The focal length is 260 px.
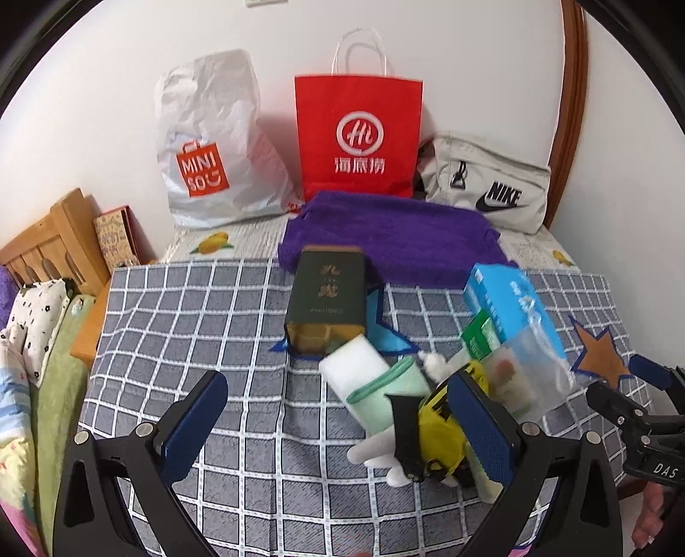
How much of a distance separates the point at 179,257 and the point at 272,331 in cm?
25.6

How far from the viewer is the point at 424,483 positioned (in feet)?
0.623

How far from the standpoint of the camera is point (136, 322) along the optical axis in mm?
302

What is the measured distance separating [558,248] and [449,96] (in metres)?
0.451

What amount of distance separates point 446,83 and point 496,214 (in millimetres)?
331

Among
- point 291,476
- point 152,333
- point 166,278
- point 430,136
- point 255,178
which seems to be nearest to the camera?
point 291,476

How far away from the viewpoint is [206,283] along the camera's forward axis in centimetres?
34.6

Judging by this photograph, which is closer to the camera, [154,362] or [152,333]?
[154,362]

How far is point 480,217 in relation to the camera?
451 mm

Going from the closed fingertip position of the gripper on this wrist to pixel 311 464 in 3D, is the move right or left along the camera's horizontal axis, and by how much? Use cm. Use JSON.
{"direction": "left", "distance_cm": 2.4}

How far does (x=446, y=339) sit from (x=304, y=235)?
24.4cm

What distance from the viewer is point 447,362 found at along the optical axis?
0.918ft

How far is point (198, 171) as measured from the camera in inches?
14.03

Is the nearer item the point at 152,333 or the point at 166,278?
the point at 152,333

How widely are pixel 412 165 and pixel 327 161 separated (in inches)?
6.48

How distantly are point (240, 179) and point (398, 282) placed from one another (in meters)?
0.304

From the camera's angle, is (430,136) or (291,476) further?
(430,136)

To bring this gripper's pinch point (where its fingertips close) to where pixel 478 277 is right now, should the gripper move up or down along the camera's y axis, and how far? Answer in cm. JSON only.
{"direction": "up", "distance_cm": 6.1}

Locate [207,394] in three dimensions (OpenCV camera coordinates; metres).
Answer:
(-0.049, 0.036, 0.085)

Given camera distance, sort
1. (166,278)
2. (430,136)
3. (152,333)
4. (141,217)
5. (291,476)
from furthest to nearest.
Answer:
(141,217)
(430,136)
(166,278)
(152,333)
(291,476)

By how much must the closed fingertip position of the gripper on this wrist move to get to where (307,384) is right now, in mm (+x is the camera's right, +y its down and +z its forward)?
(-32, 55, 131)

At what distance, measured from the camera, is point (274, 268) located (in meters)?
0.363

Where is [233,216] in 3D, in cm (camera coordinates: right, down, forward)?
(-19.4, -15.2, 44.6)

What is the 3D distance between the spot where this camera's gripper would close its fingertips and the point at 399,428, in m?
0.092

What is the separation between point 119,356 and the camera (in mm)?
259

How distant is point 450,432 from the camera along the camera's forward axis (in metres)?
0.164

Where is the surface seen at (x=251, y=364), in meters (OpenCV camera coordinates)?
(-0.096, 0.074, 0.273)
